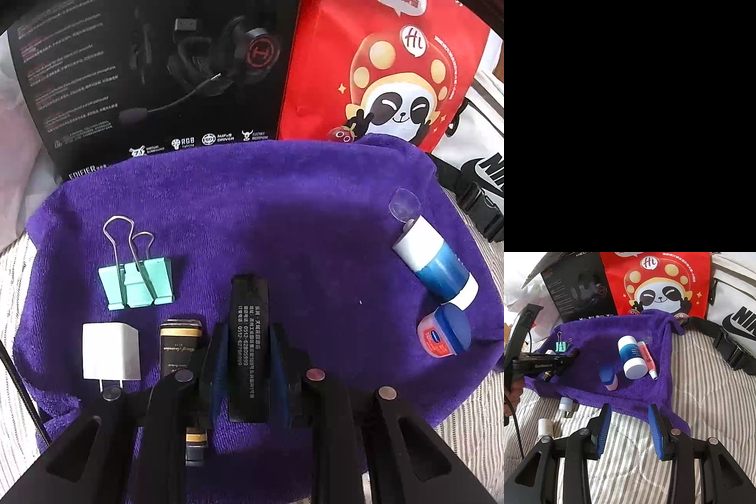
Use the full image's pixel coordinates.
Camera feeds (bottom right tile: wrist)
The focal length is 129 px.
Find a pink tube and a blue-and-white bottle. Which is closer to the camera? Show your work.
Pink tube: pixel (648, 358), depth ≈ 21.5 cm
Blue-and-white bottle: pixel (632, 356), depth ≈ 19.2 cm
Comparison: 19.2 < 21.5
Closer: blue-and-white bottle
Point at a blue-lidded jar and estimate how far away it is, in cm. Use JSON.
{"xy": [609, 377], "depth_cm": 18.1}
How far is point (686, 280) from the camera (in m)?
0.19
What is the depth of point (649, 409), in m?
0.12
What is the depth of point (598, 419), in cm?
9.2
